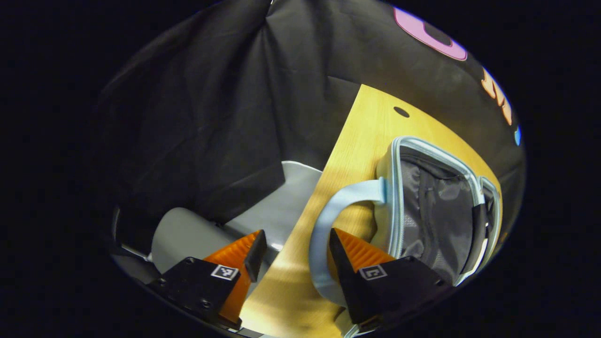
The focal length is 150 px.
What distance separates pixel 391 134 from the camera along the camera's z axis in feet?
0.87

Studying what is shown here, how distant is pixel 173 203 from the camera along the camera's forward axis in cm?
42.9

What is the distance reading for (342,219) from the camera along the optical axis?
6.27 inches

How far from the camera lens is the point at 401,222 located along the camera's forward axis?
0.326 ft

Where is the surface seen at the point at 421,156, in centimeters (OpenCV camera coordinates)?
(17.8, -2.6, 16.8)

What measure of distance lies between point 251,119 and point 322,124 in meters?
0.29

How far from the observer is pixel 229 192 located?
62.6 centimetres

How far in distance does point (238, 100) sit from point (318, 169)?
628mm

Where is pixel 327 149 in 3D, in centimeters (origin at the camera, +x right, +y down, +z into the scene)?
(13.6, -12.4, 72.6)

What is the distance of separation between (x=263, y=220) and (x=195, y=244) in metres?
0.47

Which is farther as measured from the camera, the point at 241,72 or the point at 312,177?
the point at 312,177

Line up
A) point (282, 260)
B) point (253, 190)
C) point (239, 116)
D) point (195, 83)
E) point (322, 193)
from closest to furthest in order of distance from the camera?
point (282, 260) → point (322, 193) → point (195, 83) → point (239, 116) → point (253, 190)

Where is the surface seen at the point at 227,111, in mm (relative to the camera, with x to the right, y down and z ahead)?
(-233, -220, 408)

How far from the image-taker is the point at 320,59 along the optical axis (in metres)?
0.36

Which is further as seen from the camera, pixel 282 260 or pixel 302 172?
pixel 302 172

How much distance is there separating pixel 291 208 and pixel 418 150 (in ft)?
2.33

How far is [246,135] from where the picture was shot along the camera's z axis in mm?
513

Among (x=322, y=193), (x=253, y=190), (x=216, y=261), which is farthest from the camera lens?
(x=253, y=190)

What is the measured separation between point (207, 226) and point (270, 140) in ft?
1.43

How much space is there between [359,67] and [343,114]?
0.759ft

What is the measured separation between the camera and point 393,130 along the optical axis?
273 millimetres

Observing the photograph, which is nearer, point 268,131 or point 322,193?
point 322,193

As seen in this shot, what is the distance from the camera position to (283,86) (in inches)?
18.24
